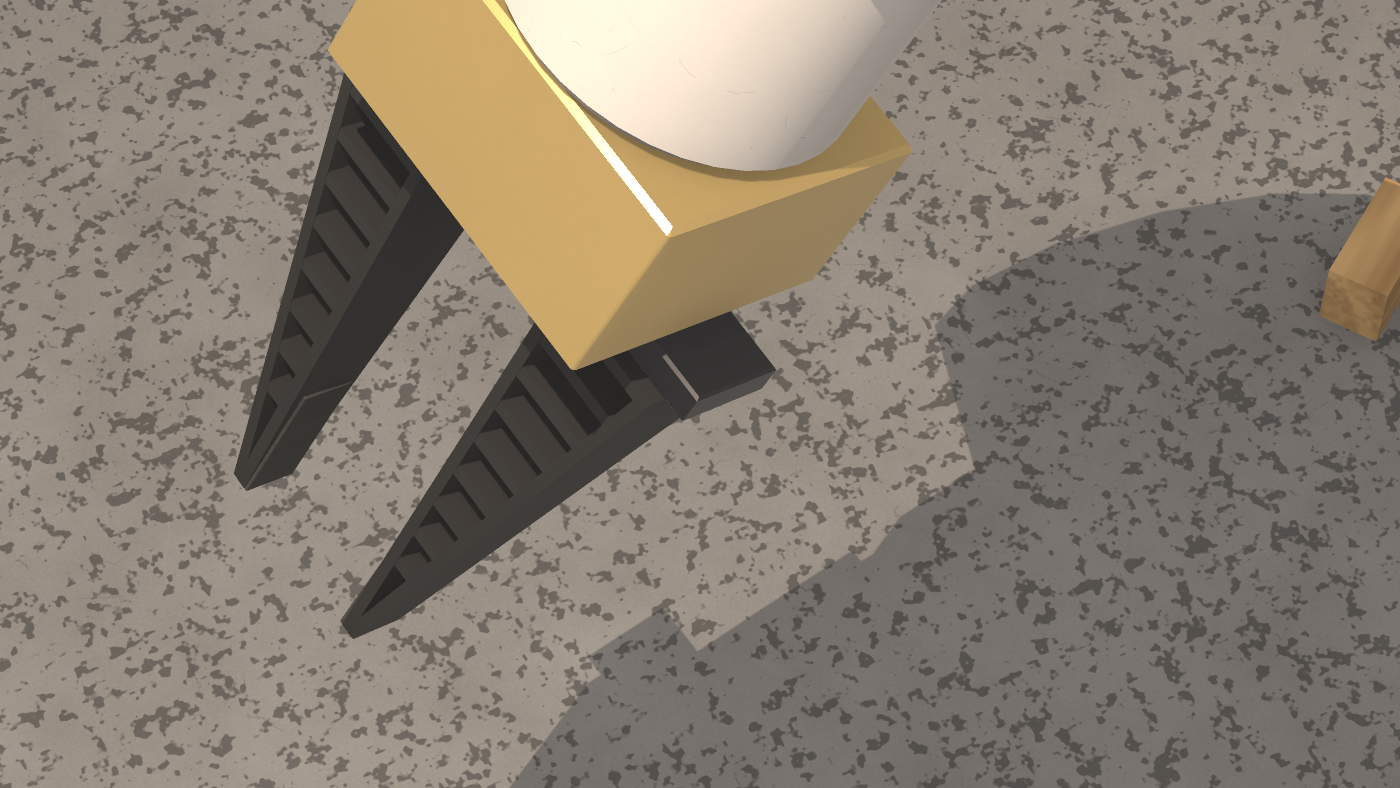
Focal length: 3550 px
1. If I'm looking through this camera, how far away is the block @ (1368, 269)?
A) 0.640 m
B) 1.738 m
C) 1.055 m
C)
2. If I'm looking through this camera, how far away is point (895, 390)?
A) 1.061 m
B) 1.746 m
A)
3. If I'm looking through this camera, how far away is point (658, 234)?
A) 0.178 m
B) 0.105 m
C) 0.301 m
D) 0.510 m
D)
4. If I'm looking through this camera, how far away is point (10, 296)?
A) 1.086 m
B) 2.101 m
A)
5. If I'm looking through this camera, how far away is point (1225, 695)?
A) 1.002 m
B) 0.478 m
A)
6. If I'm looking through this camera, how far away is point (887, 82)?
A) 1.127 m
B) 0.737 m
A)
